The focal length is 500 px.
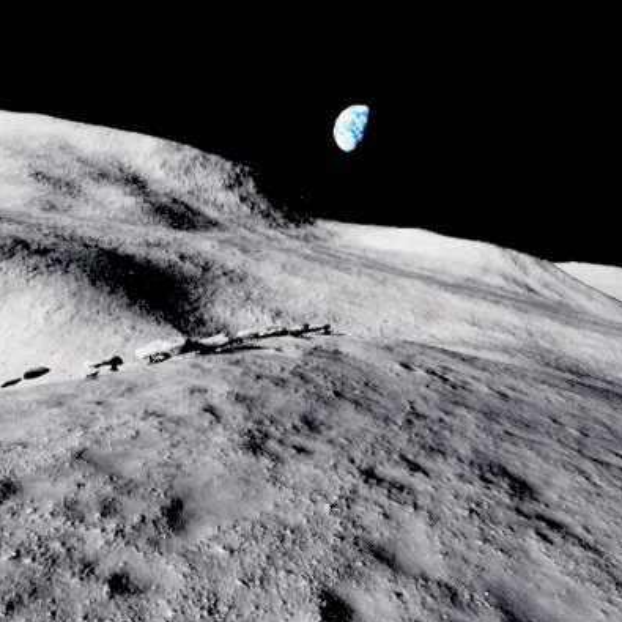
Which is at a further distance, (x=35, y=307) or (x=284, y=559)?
(x=35, y=307)

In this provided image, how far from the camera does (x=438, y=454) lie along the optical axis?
9098mm

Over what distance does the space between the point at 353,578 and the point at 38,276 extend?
77041 mm

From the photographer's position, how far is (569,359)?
69.1 m

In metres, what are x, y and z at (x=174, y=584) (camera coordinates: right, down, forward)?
(-1.30, 2.66, 4.74)

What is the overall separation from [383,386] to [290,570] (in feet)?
29.4

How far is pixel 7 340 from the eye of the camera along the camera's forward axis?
205 feet

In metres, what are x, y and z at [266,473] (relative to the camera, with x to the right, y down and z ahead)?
(-0.63, 2.47, 7.40)

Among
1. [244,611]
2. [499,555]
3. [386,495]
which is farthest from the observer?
[386,495]

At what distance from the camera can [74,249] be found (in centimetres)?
8665

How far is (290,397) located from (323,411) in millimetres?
1024

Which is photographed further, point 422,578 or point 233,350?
point 233,350

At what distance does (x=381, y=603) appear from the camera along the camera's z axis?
472 centimetres

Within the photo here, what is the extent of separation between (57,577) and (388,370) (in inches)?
481

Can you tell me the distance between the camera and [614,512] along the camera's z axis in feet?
24.7

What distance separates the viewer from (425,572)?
5321 mm

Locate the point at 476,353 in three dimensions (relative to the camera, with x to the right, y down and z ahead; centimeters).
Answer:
(2128, 577, 6188)

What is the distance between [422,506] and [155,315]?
7001 centimetres

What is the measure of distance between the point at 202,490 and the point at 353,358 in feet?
35.6

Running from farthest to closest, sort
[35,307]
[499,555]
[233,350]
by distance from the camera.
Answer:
[35,307], [233,350], [499,555]

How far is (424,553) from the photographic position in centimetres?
570

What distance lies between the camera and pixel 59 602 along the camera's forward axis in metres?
4.39

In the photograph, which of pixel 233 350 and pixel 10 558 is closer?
pixel 10 558
